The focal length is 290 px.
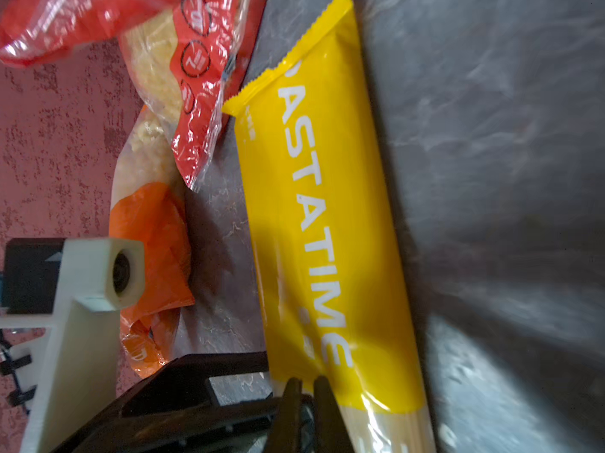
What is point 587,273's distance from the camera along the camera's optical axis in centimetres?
7.6

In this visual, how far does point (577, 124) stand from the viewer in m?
0.08

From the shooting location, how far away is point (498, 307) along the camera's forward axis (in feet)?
0.30

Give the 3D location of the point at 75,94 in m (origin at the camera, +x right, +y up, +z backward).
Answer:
(-0.327, 0.178, -0.419)

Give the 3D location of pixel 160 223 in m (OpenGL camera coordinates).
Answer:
(-0.137, 0.002, -0.279)

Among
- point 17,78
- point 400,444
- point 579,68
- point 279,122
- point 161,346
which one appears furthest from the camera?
point 17,78

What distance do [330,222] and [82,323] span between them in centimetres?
11.5

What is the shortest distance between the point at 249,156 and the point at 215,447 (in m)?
0.12

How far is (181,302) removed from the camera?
22.8 cm

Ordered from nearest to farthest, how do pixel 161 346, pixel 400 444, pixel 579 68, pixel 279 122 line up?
pixel 579 68
pixel 400 444
pixel 279 122
pixel 161 346

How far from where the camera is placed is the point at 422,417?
105 mm

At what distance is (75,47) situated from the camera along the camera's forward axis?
156 millimetres

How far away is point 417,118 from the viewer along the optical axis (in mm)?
109

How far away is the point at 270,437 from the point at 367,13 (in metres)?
0.15

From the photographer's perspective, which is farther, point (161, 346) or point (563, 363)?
point (161, 346)

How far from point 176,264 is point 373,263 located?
19.8cm

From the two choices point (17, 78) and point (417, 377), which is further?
point (17, 78)

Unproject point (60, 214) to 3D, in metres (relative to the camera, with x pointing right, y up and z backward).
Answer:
(-0.363, 0.017, -0.435)

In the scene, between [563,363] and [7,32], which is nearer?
[563,363]

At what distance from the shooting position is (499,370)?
0.308ft

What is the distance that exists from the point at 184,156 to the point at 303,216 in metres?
0.15

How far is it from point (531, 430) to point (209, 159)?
223 millimetres

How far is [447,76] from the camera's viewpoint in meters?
0.10
